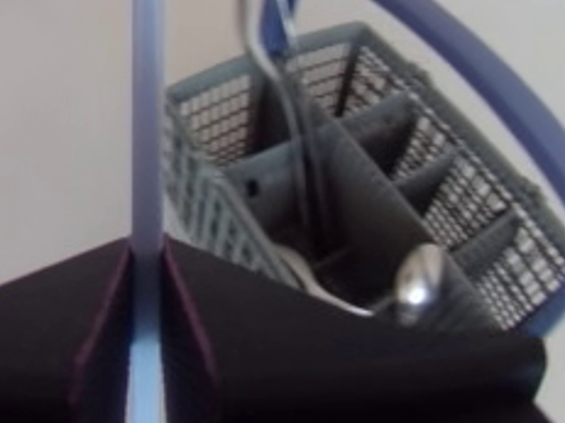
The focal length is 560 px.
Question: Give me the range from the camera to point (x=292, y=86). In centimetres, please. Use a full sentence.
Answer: Point (x=292, y=86) is at a depth of 31.5 cm.

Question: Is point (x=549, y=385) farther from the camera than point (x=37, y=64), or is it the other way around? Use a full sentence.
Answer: Of the pair point (x=549, y=385) and point (x=37, y=64), the one farther out is point (x=37, y=64).

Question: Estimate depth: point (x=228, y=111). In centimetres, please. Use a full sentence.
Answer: The z-distance from the camera to point (x=228, y=111) is 34.3 cm.

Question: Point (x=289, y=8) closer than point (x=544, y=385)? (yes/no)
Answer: yes

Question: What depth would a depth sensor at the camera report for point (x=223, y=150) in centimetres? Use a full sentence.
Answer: The distance between the lens and point (x=223, y=150) is 37.2 cm.

